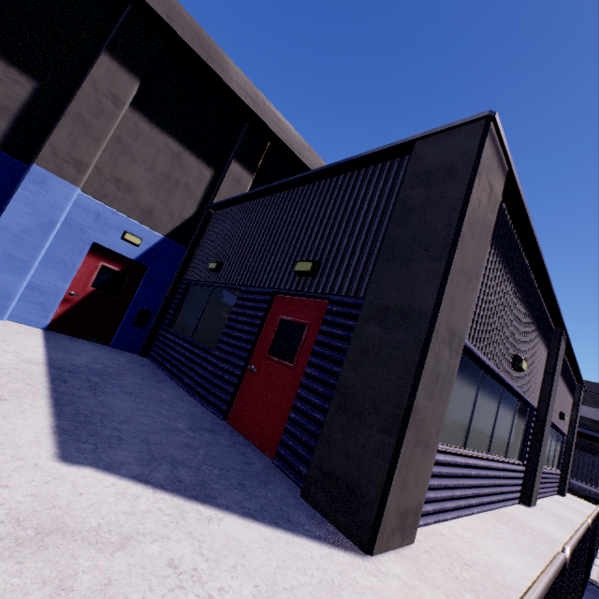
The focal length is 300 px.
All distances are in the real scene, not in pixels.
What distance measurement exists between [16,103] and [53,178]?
183 centimetres

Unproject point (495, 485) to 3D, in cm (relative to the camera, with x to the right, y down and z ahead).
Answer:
(404, 383, 618)

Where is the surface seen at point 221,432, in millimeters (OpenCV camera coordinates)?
(-1225, 2091, 4695)

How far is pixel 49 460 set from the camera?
7.99ft

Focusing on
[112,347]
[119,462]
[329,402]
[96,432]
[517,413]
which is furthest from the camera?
[112,347]

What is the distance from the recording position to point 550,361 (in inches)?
340

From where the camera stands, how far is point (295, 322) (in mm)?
5148

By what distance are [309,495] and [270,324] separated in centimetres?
290

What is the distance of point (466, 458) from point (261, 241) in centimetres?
565

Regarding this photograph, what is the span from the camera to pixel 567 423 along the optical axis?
1320 centimetres

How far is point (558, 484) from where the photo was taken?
42.5ft

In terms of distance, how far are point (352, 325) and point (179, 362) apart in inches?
195

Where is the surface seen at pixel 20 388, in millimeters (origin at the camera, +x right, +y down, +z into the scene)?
(-3334, 1067, 3574)

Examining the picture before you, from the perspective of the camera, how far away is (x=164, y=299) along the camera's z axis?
9.12 m

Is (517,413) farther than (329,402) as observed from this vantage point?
Yes

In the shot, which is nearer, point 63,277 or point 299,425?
point 299,425

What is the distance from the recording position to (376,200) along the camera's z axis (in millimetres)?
4781

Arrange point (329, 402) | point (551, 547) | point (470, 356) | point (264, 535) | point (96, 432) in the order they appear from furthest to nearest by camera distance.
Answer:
point (551, 547) > point (470, 356) > point (329, 402) > point (96, 432) > point (264, 535)

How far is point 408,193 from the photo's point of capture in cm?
410

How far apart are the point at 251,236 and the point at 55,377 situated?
4622 millimetres

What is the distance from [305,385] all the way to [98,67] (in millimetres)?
9245

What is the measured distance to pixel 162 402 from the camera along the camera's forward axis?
5098 millimetres

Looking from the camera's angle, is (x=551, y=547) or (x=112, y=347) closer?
(x=551, y=547)
